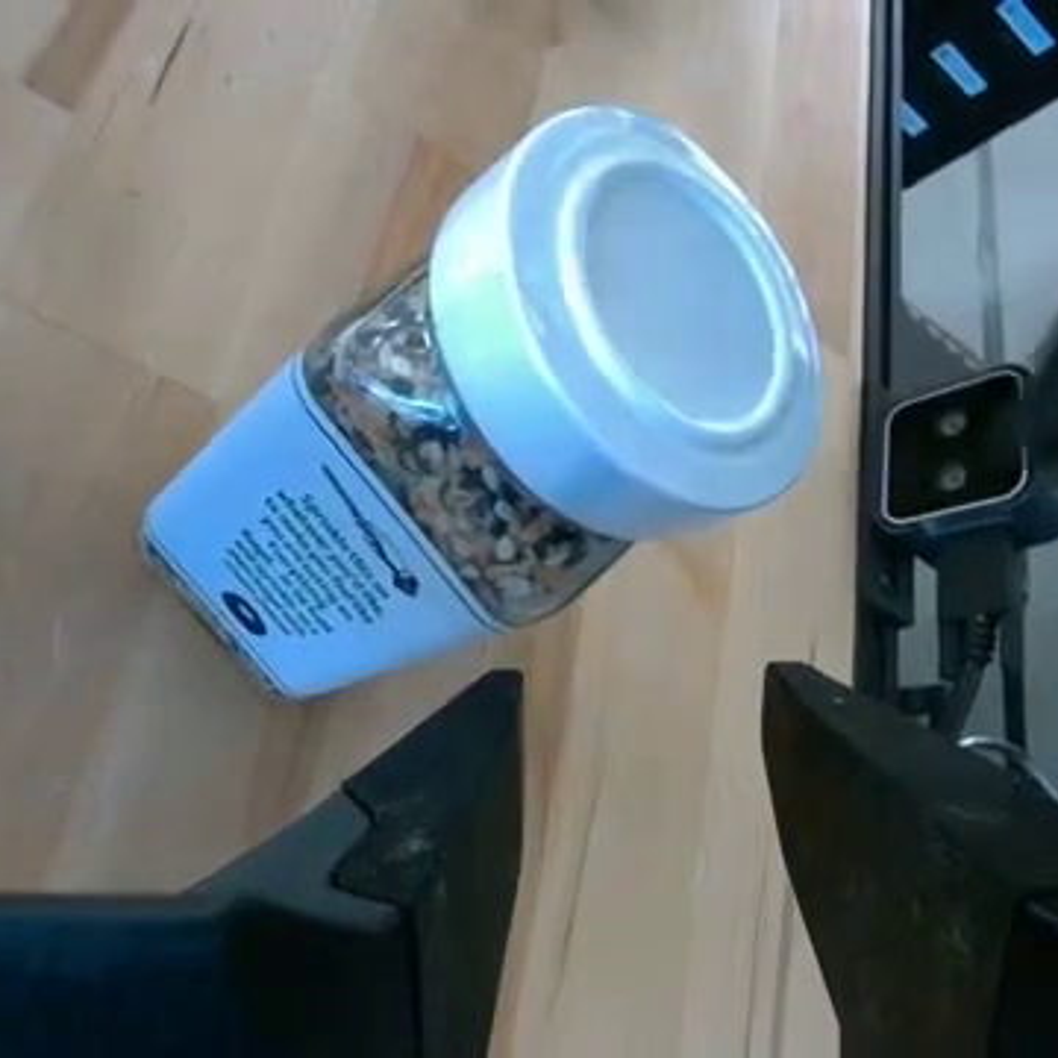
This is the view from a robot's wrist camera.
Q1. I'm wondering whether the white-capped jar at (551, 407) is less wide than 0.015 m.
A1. no

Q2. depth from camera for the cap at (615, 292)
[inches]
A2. About 3.6 in.

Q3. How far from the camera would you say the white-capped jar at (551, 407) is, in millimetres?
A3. Roughly 85 mm.

